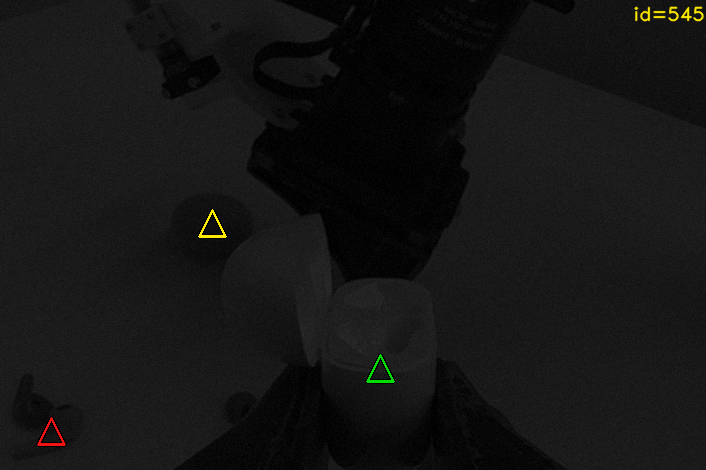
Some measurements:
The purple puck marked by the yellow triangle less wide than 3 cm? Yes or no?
no
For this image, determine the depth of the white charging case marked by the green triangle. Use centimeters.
11.8 cm
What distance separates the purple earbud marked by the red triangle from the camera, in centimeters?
32.2 cm
